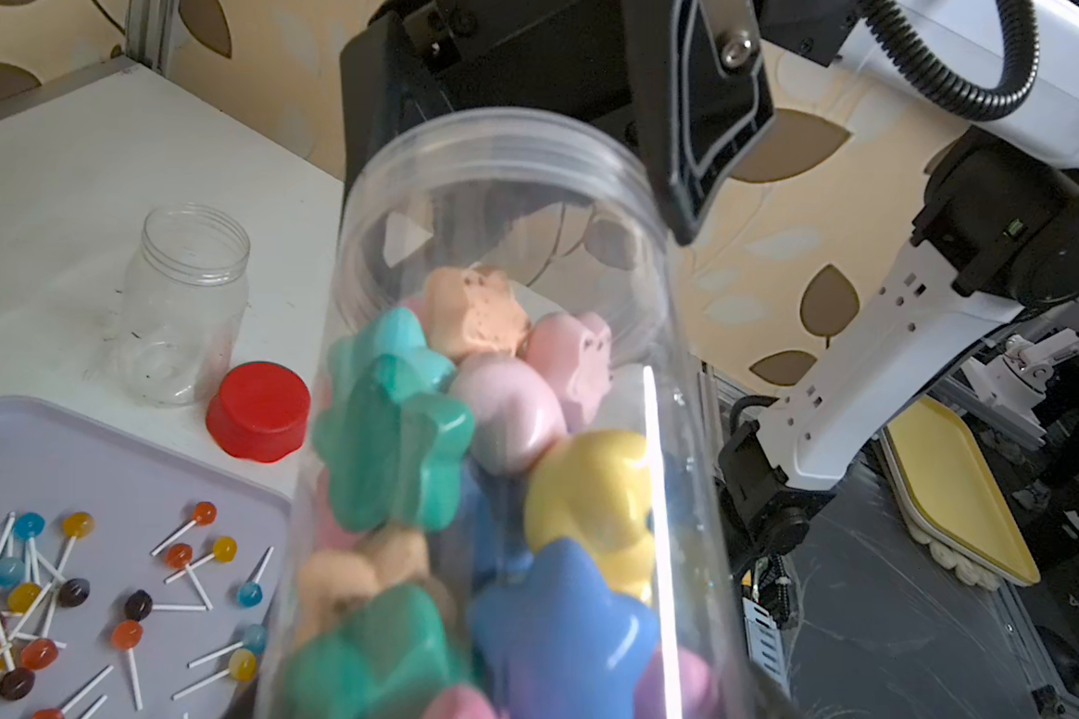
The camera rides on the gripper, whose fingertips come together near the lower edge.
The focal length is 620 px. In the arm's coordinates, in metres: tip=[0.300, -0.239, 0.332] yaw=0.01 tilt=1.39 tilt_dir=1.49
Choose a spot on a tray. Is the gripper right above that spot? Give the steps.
Tray: pixel (10, 456)
Spot straight below the gripper: (518, 693)
Gap right in the picture ≈ -0.203 m
Gap up in the picture ≈ 0.216 m
Picture right, in the arm's axes = (cos(yaw), sin(yaw)) = (cos(0.01), sin(0.01)) = (1.000, 0.010)
Picture up, in the arm's axes = (-sin(yaw), cos(yaw)) = (-0.010, 1.000)
Move = gap right × picture right + gap up × picture up = -0.203 × (1.000, 0.010) + 0.216 × (-0.010, 1.000) = (-0.205, 0.214) m
Goal = tip + move = (0.300, -0.239) + (-0.205, 0.214) = (0.095, -0.025) m
Distance to move = √((-0.205)² + 0.214²) = 0.296 m
Lined up (within 0.02 m)? 0.296 ≥ 0.02, so no
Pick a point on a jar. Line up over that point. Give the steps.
Jar: pixel (182, 306)
Spot straight below the gripper: (518, 693)
Gap right in the picture ≈ -0.138 m
Gap up in the picture ≈ 0.281 m
Picture right, in the arm's axes = (cos(yaw), sin(yaw)) = (cos(0.01), sin(0.01)) = (1.000, 0.010)
Picture up, in the arm's axes = (-sin(yaw), cos(yaw)) = (-0.010, 1.000)
Move = gap right × picture right + gap up × picture up = -0.138 × (1.000, 0.010) + 0.281 × (-0.010, 1.000) = (-0.141, 0.280) m
Goal = tip + move = (0.300, -0.239) + (-0.141, 0.280) = (0.159, 0.041) m
Distance to move = √((-0.141)² + 0.280²) = 0.313 m
Lined up before the move (within 0.02 m)? 0.313 ≥ 0.02, so no
